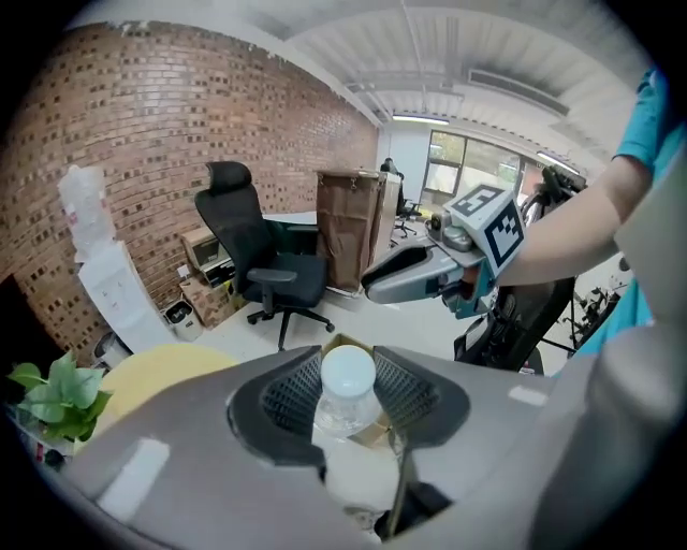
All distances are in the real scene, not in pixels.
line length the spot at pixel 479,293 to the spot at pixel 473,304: 24 mm
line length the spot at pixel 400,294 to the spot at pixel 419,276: 23 mm
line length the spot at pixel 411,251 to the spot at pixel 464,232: 56 mm
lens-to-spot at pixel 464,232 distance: 132 mm
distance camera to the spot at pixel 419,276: 133 mm
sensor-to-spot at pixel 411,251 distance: 167 mm
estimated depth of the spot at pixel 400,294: 139 mm
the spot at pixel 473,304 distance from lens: 153 mm
